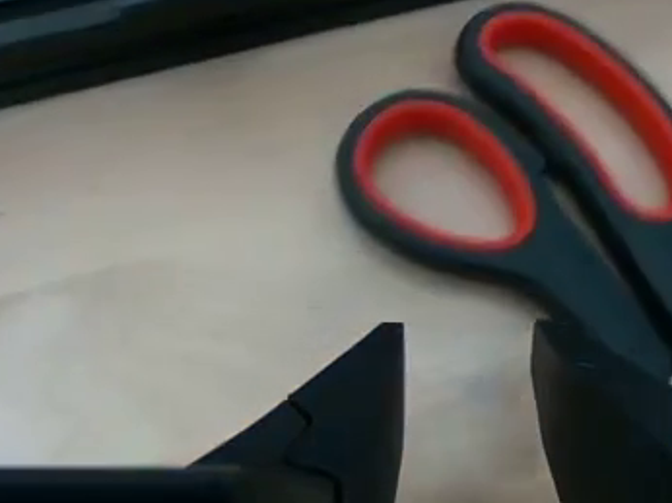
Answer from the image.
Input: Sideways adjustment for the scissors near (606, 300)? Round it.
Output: right 3 centimeters
